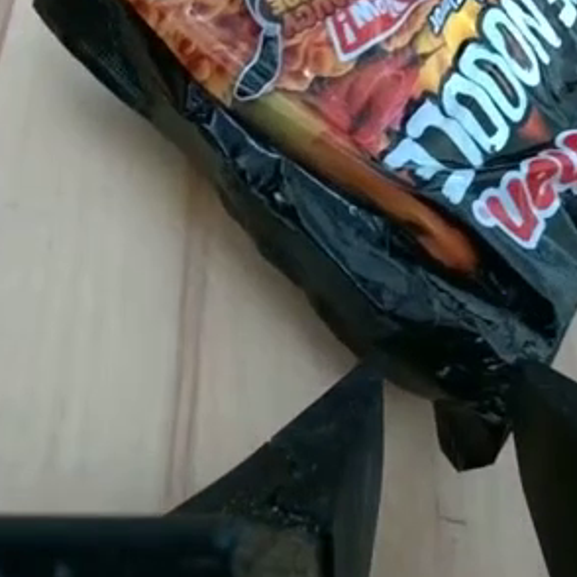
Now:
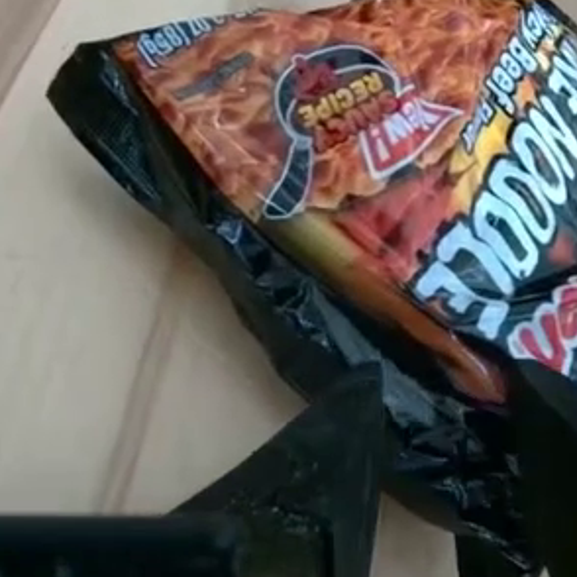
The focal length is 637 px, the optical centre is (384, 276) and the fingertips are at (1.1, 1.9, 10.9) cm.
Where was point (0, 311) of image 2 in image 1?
[42, 265]
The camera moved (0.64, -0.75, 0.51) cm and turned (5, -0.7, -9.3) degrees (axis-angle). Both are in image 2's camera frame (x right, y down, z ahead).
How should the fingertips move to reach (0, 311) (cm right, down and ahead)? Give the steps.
Match in image 1: (42, 265)
Lens distortion: small
Without the rotation = (42, 265) rotated by (-5, 0.7, 9.3) degrees = (54, 266)
Disparity in x = 54 − 0 = 54 px
Pixels from centre = 54 − 384 = -330 px
Depth = (focal length × move right − pixels from centre × move ahead) / disparity = (637 × 0.64 − (-330) × 0.51) / 54 = (407.68 − (-168.3)) / 54 = 575.98 / 54 = 10.7 cm
Right of the camera = (x − centre x) × depth / focal length = (0 − 384) × 10.7 / 637 = -6.5 cm
Down from the camera = (y − centre y) × depth / focal length = (311 − 276) × 10.7 / 637 = 0.6 cm
From the fingertips = (right, down, depth) − fingertips = (-6.5, 0.6, 10.7) − (1.1, 1.9, 10.9) = (-7.6, -1.3, -0.2) cm
If I closed now, would that point be between the fingertips? no
